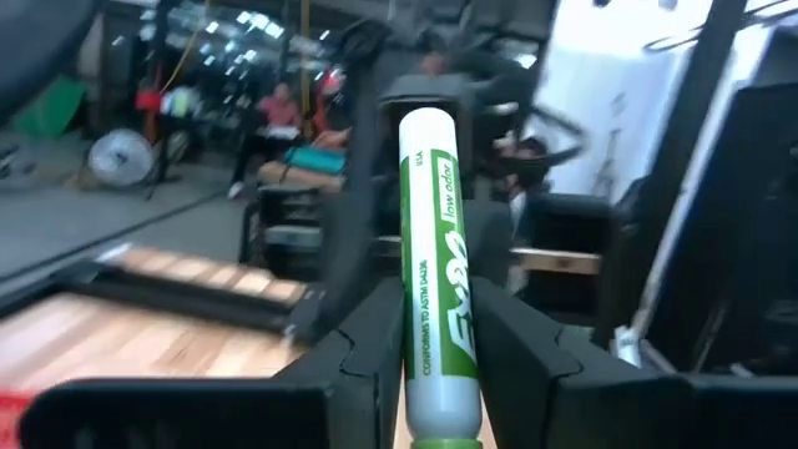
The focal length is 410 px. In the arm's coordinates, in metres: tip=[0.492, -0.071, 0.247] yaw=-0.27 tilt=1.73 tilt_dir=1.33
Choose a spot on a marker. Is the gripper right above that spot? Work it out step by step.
Marker: pixel (442, 387)
Going straight down, the gripper lands at: (439, 298)
Error right in the picture ≈ 0.000 m
Error up in the picture ≈ -0.027 m
Picture right, in the arm's axes = (cos(yaw), sin(yaw)) = (cos(-0.27), sin(-0.27)) = (0.964, -0.267)
Picture up, in the arm's axes = (-sin(yaw), cos(yaw)) = (0.267, 0.964)
Move = error right * picture right + error up * picture up = 0.000 * (0.964, -0.267) + (-0.027) * (0.267, 0.964) = (-0.007, -0.026) m
New position = tip + move = (0.492, -0.071) + (-0.007, -0.026) = (0.485, -0.097) m
Length of the move = sqrt((-0.007)^2 + (-0.026)^2) = 0.027 m
Lined up (within 0.02 m)? 0.027 >= 0.02, so no
